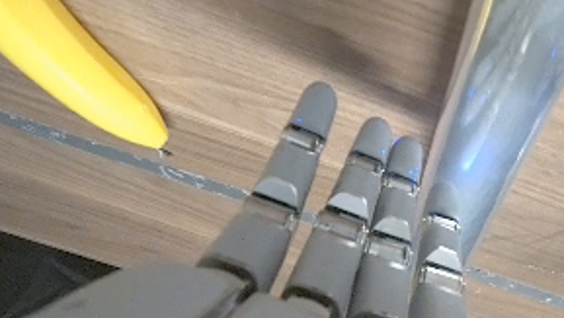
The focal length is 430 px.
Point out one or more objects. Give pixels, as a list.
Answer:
- roll (539,38)

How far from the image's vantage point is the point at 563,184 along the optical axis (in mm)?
211

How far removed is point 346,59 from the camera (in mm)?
218

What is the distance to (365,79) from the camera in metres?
0.221

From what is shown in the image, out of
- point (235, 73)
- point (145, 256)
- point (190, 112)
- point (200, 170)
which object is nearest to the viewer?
point (235, 73)

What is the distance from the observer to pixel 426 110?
21.7 centimetres

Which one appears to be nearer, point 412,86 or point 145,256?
point 412,86

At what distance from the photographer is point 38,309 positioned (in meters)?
0.583

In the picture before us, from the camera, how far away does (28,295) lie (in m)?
0.587

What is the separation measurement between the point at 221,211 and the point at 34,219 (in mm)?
246

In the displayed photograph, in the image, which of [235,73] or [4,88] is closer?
[235,73]

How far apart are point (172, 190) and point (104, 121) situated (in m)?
0.106

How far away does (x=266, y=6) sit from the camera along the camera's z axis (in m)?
0.218

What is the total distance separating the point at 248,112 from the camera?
27.6 cm

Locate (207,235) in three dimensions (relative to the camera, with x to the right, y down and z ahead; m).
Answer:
(-0.061, 0.065, 0.425)

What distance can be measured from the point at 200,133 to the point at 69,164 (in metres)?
0.150

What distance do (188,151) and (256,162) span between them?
1.93 inches

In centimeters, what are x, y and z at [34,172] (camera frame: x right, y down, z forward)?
(-19.4, 1.6, 44.6)
